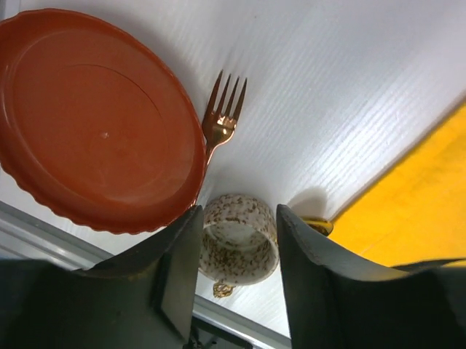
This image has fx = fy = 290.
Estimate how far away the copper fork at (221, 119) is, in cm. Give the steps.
Physical span ≈ 2.3 cm
Edge pixels: (204, 114), (236, 124)
Apparent span = √((236 - 204)² + (124 - 114)²) = 34 px
Distance = focal length · physical span / apparent span = 290 · 2.3 / 34 = 19.6 cm
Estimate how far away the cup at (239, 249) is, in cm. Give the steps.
Physical span ≈ 7.7 cm
Edge pixels: (239, 194), (239, 285)
Apparent span = 285 - 194 = 91 px
Distance = focal length · physical span / apparent span = 290 · 7.7 / 91 = 24.5 cm
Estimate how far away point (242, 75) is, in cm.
18.7
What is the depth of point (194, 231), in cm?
11.9
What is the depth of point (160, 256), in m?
0.081
